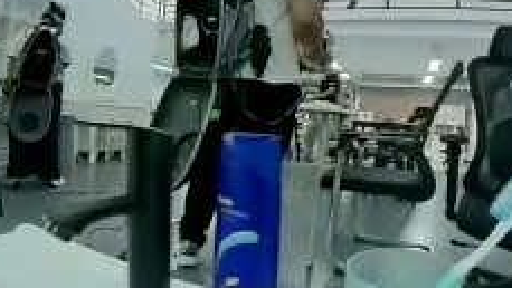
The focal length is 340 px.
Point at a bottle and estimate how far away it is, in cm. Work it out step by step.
Pixel: (249, 213)
Opposite edges: (218, 213), (280, 216)
Size in pixels = sqrt((280 - 218)^2 + (216 - 213)^2) = 62 px
True size: about 4.6 cm
Distance = focal length * true size / size in pixels = 340 * 4.6 / 62 = 25.2 cm
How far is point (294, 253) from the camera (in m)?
1.622
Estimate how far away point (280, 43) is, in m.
1.176
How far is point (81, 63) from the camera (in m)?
3.664
